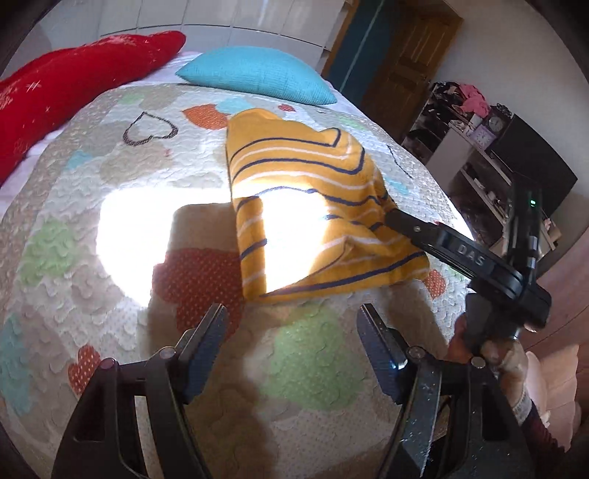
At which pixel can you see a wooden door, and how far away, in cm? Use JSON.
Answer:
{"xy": [409, 70], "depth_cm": 181.1}

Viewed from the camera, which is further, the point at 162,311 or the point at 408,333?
the point at 408,333

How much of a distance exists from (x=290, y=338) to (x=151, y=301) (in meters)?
0.118

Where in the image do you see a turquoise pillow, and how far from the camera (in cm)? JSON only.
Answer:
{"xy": [258, 74], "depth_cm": 44.3}

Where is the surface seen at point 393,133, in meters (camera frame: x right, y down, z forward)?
(1.186, -1.318, 2.222)

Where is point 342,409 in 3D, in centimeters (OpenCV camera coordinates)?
(4.0, 13.2, 14.6)

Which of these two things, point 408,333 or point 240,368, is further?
point 408,333

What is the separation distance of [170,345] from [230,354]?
1.81 inches

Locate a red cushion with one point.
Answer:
(74, 88)

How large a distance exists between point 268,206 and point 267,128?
13.1cm

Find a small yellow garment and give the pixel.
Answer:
(306, 206)

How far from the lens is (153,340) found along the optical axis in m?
0.137

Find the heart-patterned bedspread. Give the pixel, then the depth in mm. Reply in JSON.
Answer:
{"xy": [147, 177], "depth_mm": 233}

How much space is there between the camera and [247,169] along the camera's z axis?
0.208 m

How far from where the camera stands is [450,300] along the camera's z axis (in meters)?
0.258

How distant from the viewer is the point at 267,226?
17.6 centimetres

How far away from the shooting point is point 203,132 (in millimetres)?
328

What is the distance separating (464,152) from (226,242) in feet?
5.915

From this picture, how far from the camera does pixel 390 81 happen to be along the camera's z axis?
6.993 ft

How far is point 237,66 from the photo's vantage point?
0.417m

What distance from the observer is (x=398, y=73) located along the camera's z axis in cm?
197.5

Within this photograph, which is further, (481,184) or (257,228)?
(481,184)
